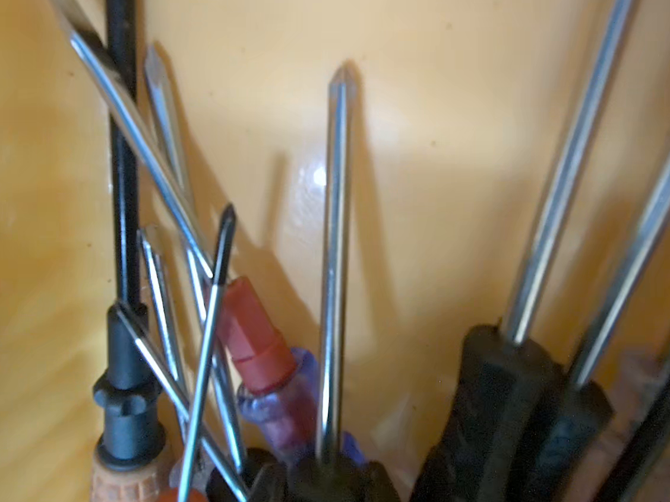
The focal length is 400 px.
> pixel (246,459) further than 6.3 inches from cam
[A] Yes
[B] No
[B] No
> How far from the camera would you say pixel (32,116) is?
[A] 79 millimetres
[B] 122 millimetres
[A] 79 millimetres
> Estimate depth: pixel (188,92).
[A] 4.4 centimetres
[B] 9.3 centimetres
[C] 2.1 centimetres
[B] 9.3 centimetres
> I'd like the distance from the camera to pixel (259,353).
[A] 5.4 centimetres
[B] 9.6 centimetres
[B] 9.6 centimetres
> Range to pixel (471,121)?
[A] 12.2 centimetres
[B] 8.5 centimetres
[B] 8.5 centimetres
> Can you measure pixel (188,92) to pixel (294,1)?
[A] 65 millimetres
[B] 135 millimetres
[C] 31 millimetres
[C] 31 millimetres
